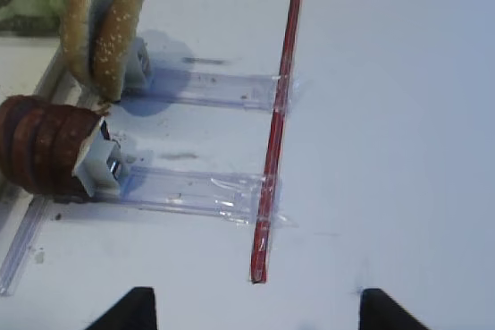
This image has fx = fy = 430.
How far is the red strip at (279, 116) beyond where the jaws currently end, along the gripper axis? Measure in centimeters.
about 26.9 cm
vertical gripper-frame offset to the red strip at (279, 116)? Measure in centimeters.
up by 0.5 cm
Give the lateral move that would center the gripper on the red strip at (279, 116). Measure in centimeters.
right by 1.9 cm
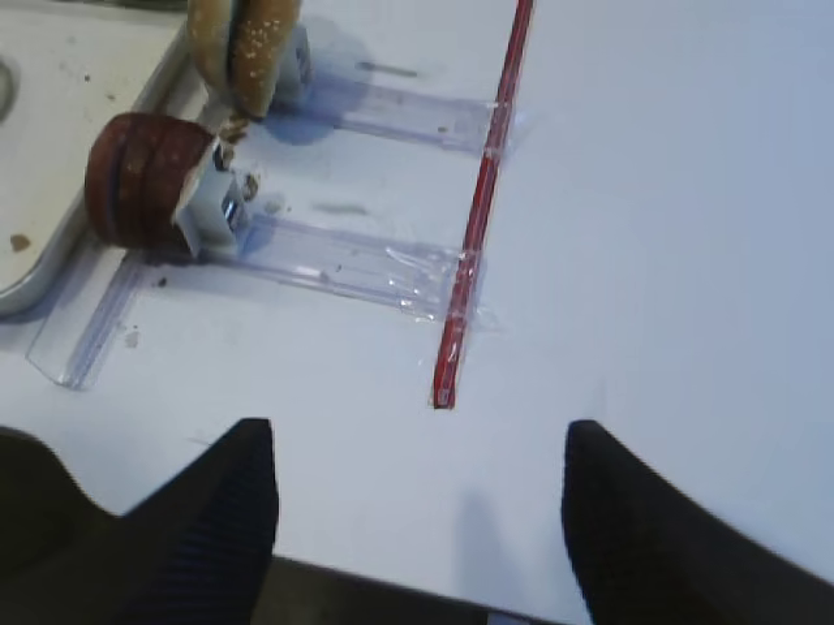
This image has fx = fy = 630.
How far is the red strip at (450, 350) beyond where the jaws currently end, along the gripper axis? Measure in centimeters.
about 17.8 cm
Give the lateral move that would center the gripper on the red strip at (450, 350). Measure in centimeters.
right by 1.6 cm
